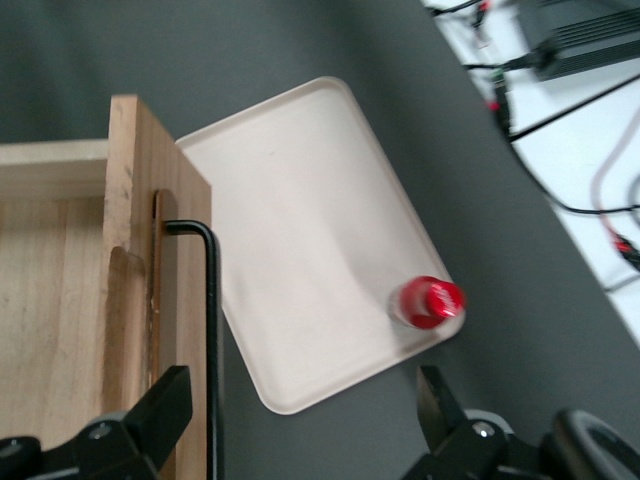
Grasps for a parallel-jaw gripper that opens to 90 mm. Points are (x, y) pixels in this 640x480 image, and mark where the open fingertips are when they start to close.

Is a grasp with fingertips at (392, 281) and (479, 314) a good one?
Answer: Yes

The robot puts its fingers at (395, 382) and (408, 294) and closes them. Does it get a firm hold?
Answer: No

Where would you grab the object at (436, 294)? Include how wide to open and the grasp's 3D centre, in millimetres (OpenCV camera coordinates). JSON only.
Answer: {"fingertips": [[425, 271], [434, 331]], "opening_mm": 51, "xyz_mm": [90, 52, 328]}

